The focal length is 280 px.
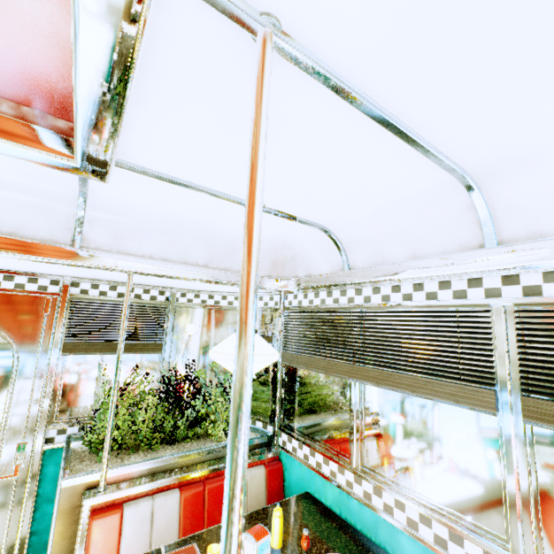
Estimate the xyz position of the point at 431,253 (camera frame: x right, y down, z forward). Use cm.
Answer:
(97, -15, 177)

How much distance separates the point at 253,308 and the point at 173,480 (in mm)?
2401

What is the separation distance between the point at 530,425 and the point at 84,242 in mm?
2851

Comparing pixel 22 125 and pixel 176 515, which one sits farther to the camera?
pixel 176 515

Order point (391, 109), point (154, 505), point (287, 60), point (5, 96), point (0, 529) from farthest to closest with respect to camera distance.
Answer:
point (0, 529), point (154, 505), point (5, 96), point (391, 109), point (287, 60)

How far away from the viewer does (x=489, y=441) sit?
1512 millimetres

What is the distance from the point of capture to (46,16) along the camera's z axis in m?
0.86

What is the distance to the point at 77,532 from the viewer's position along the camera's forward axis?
6.51 feet

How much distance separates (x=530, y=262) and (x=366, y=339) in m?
1.11

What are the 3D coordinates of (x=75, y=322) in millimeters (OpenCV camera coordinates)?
(-1986, 451, 2800)

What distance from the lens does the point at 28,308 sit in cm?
264

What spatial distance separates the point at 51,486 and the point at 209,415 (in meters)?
1.48

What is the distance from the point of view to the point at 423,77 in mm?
872

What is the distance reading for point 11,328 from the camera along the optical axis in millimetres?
2563

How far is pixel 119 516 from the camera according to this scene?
6.53ft

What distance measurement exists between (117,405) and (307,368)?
168 cm

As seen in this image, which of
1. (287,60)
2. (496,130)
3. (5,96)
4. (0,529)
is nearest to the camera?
(287,60)

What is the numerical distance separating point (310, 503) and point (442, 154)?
8.71 feet

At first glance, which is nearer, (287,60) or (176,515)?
(287,60)

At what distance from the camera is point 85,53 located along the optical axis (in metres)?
0.75

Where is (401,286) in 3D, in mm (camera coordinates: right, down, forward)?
(885, 67, 2010)

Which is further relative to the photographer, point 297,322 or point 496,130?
point 297,322

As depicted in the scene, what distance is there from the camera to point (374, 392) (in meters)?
2.12
